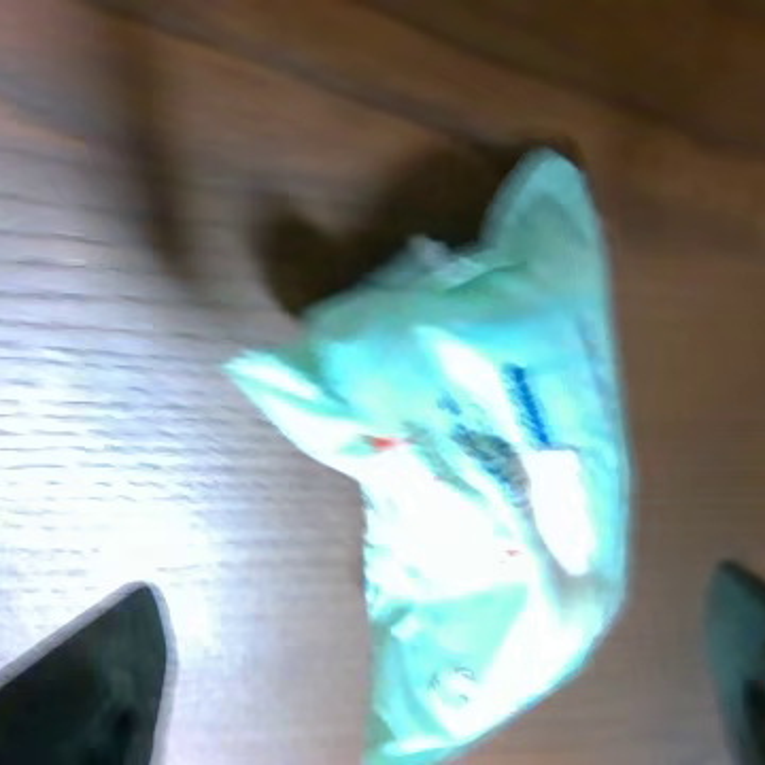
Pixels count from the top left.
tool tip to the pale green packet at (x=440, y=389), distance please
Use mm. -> 39 millimetres
